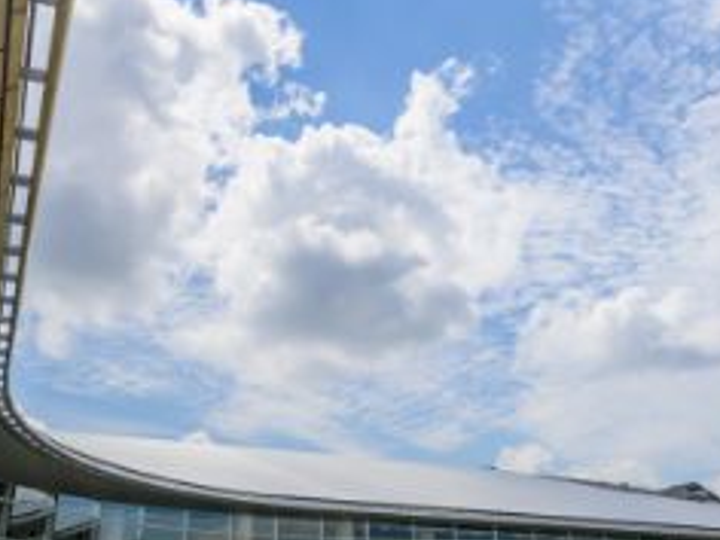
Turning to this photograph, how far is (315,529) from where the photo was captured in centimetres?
3523

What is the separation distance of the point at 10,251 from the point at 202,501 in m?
24.0

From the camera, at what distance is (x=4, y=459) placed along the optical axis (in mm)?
25044

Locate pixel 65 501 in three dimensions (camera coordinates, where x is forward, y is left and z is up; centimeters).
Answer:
(3142, 1094, -848)

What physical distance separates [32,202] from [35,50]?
121 inches

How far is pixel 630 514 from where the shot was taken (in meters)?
44.3

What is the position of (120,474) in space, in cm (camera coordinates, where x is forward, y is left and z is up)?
(2759, 782, -655)

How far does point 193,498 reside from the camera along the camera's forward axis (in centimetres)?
3205

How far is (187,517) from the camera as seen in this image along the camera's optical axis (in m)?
33.0

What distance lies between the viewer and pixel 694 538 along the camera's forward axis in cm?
4468

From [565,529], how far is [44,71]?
38.3 meters

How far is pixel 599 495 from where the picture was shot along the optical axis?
1996 inches

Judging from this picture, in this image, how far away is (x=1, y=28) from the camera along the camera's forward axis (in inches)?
240

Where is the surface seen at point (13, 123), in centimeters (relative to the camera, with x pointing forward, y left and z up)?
(739, 313, 133)

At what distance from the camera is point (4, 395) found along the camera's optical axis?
1733cm
